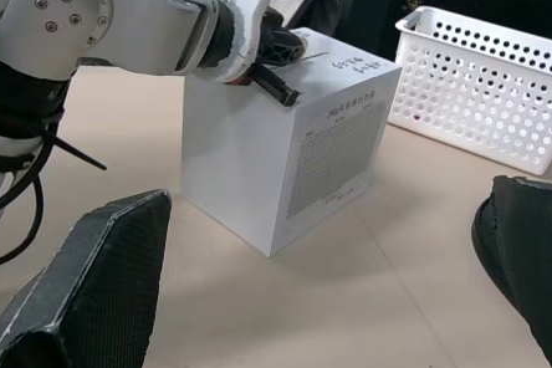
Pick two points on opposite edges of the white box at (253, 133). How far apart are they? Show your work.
Physical size ≈ 18.6 cm
Opposite edges: (184, 114), (372, 166)
Apparent size = √((372 − 184)² + (166 − 114)²) = 195 px
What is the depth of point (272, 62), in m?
0.37
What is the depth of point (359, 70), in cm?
41.3
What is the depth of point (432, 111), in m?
0.60
